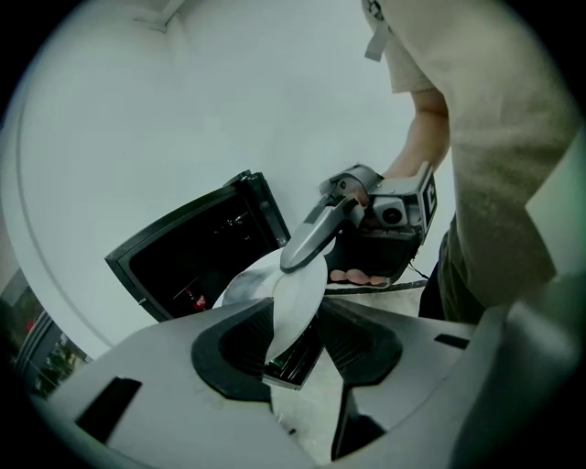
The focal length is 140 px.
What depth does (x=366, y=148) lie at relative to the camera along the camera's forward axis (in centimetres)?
52.2

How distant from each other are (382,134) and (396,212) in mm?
617

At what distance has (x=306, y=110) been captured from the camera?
50.1cm

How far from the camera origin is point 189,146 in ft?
1.90

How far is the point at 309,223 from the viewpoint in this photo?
14.8 cm

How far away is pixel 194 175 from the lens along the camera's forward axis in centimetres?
61.1

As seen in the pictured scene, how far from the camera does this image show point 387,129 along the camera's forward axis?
453 millimetres

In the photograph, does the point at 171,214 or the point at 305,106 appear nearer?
the point at 171,214

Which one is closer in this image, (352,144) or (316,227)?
(316,227)

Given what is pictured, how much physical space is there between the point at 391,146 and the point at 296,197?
1.737ft

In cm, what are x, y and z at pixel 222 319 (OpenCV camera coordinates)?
(-3.4, 4.0, 5.4)

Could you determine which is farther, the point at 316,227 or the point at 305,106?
the point at 305,106

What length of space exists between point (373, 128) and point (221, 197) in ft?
2.17

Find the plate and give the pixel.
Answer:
(296, 294)

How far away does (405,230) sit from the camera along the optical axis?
12.4cm

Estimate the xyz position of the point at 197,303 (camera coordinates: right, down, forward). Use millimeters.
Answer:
(-342, 246, 393)

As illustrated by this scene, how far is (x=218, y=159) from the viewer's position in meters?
0.70

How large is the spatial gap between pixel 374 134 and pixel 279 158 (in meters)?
0.46
